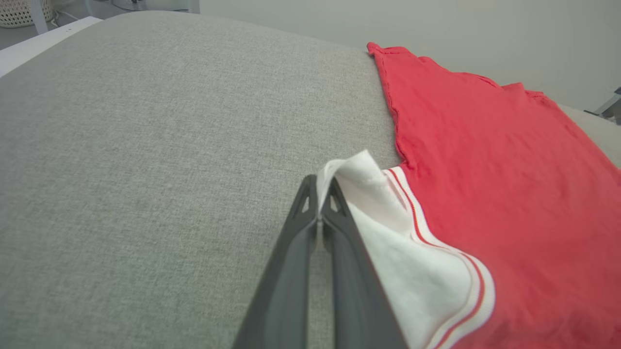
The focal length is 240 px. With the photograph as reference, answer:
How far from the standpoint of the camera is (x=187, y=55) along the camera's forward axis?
0.26m

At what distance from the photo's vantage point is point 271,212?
0.527 feet

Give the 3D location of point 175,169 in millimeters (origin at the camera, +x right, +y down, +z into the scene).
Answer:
(-96, 3, 166)

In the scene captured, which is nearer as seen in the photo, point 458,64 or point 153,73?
point 153,73

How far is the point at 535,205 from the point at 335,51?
296 millimetres

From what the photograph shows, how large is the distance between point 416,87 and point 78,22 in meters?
0.93

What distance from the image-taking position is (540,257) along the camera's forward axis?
0.17 metres

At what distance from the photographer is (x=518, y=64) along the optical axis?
0.60 m

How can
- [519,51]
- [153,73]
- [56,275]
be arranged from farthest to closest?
[519,51] > [153,73] > [56,275]

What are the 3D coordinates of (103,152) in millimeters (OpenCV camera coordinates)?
(-148, -9, 164)

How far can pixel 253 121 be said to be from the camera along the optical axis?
0.21 m

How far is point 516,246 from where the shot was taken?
0.569ft

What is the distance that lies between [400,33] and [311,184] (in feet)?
2.04

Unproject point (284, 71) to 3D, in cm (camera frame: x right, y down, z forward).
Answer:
(-3.1, -10.8, 27.0)

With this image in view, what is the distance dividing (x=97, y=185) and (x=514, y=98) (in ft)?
1.66

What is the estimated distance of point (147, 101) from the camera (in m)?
0.20

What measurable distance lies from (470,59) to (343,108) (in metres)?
0.57

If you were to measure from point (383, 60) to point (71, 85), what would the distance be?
34.8cm

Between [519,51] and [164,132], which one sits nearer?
[164,132]

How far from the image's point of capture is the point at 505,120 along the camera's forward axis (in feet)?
0.98

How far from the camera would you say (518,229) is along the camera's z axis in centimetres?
18.3

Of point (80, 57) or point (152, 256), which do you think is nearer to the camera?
point (152, 256)

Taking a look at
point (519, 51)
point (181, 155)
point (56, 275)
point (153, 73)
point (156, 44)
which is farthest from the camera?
point (519, 51)
